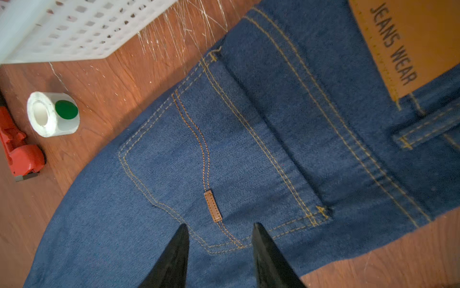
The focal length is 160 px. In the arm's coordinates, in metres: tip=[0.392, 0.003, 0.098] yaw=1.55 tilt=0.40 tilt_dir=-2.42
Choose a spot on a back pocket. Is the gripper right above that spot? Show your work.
Back pocket: pixel (199, 162)
Going straight down, the gripper lands at: (238, 185)
Offset right in the picture ≈ -0.038 m
Offset up in the picture ≈ 0.019 m
Picture right, in the arm's axes = (cos(yaw), sin(yaw)) = (cos(1.55), sin(1.55)) = (0.021, 1.000)
Picture up, in the arm's axes = (-sin(yaw), cos(yaw)) = (-1.000, 0.021)
Move = offset right × picture right + offset up × picture up = -0.038 × (0.021, 1.000) + 0.019 × (-1.000, 0.021) = (-0.020, -0.038) m
Goal = tip + move = (0.392, 0.003) + (-0.020, -0.038) = (0.372, -0.035) m
Distance to move = √((-0.020)² + (-0.038)²) = 0.043 m
Lined up (within 0.02 m)? 0.043 ≥ 0.02, so no
